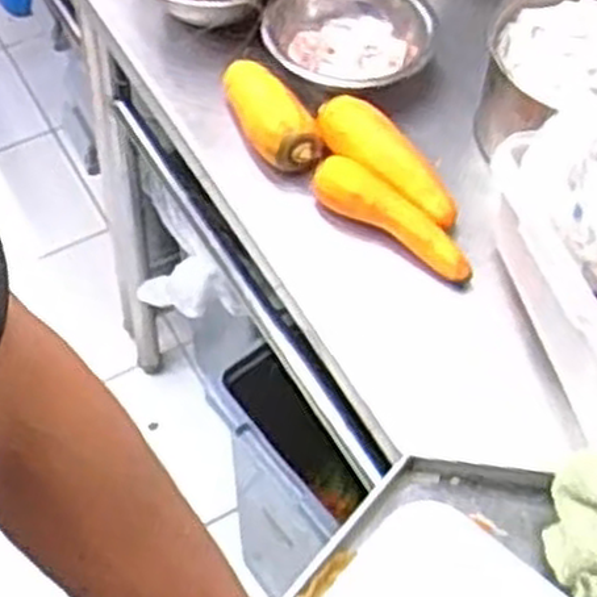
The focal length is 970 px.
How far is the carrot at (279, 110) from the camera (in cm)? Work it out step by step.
Opposite edges: (226, 68), (313, 169)
True size: about 12.2 cm
Size in the image = sqrt((313 - 226)^2 + (169 - 68)^2) = 133 px
Depth = focal length * true size / size in the image = 970 * 12.2 / 133 = 89.0 cm
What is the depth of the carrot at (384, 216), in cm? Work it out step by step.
Opposite edges: (315, 169), (471, 274)
True size: about 15.6 cm
Size in the image = sqrt((471 - 315)^2 + (274 - 169)^2) = 188 px
Depth = focal length * true size / size in the image = 970 * 15.6 / 188 = 80.5 cm
